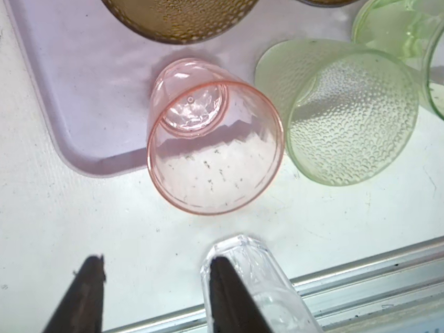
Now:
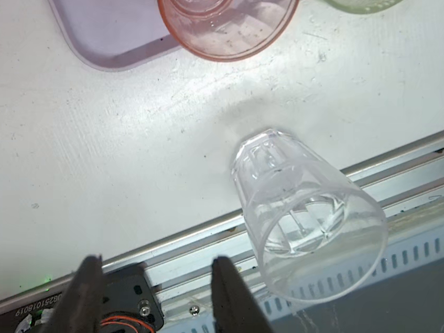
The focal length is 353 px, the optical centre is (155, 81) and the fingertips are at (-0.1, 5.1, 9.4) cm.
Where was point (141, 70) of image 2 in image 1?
[123, 173]
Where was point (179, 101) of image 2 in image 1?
[157, 204]
